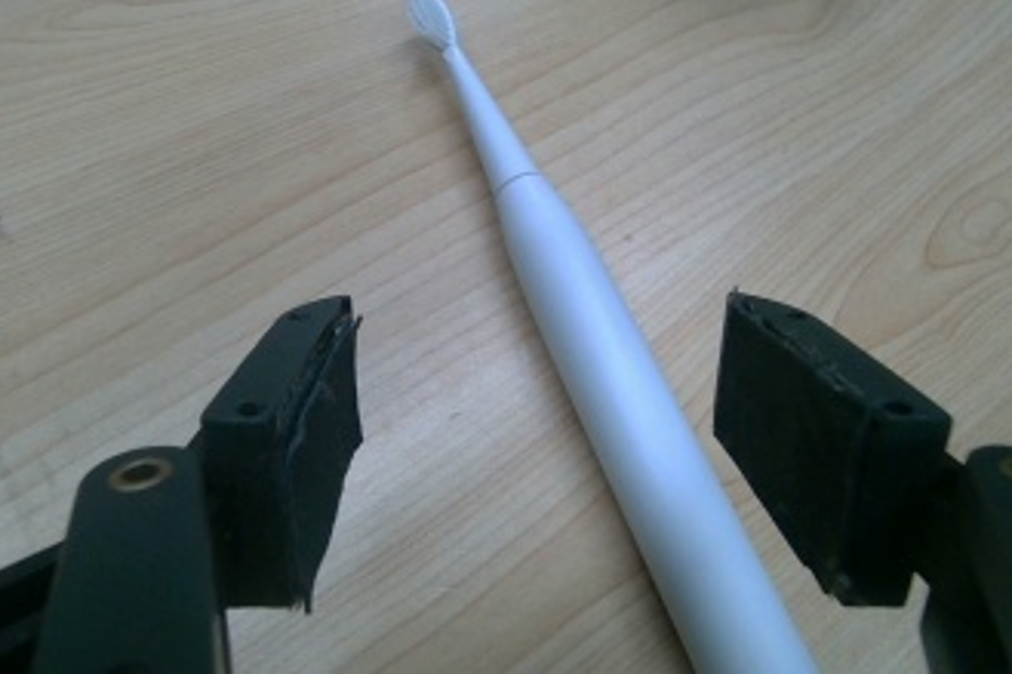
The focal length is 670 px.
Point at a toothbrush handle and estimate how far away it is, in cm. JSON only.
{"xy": [733, 620], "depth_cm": 15.3}
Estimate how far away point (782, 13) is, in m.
0.261
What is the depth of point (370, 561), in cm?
17.1
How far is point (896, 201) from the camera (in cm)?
23.0
